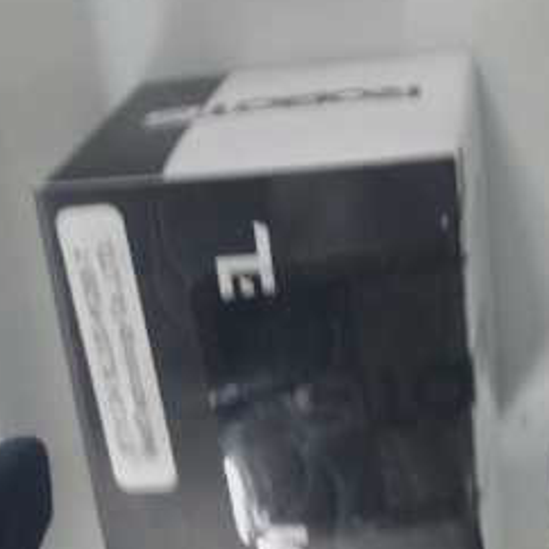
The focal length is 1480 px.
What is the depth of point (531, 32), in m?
0.197
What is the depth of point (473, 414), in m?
0.164
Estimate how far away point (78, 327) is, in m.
0.166
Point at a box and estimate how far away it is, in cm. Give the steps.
Location: (280, 341)
Edge pixels: (65, 353), (476, 337)
Size in pixels = sqrt((476 - 65)^2 + (353 - 337)^2) = 411 px
Real size: about 4.6 cm
Distance = focal length * real size / size in pixels = 1480 * 4.6 / 411 = 16.6 cm
